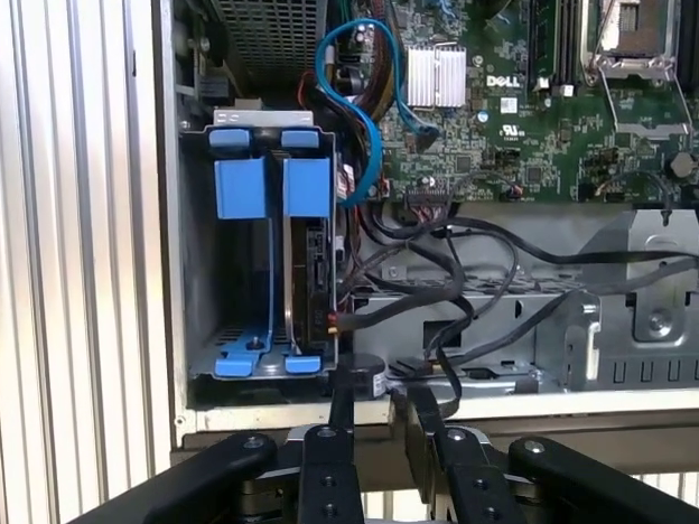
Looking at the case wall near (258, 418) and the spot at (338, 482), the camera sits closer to the spot at (338, 482).
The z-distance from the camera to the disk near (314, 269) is 20.9cm.
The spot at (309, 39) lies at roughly 23.9cm from the camera.
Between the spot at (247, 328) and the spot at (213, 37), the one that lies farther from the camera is the spot at (247, 328).
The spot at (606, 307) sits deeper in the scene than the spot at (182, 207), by 8.2cm.
